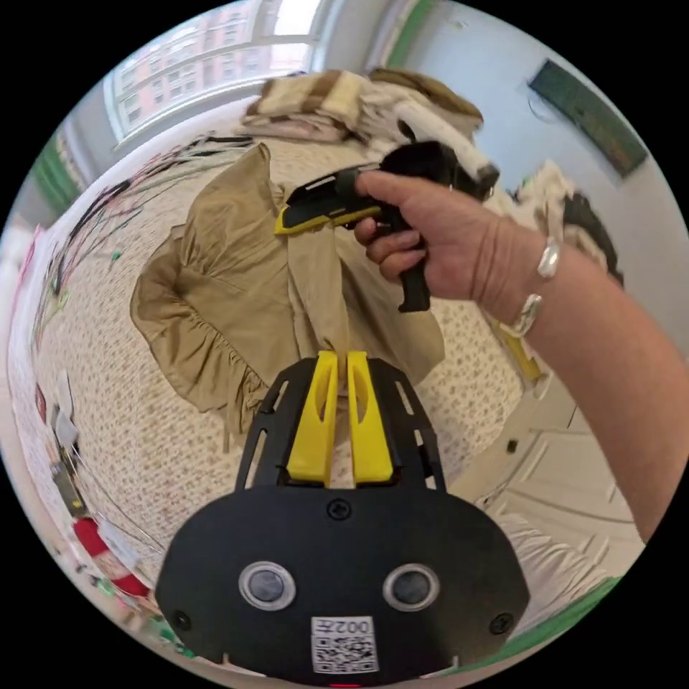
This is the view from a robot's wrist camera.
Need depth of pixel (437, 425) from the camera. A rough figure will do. 30 cm.
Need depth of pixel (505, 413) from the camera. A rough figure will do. 33 cm.
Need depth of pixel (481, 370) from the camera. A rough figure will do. 33 cm.
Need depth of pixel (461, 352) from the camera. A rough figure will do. 33 cm.
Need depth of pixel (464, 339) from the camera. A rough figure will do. 34 cm.
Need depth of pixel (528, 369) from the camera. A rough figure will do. 33 cm.
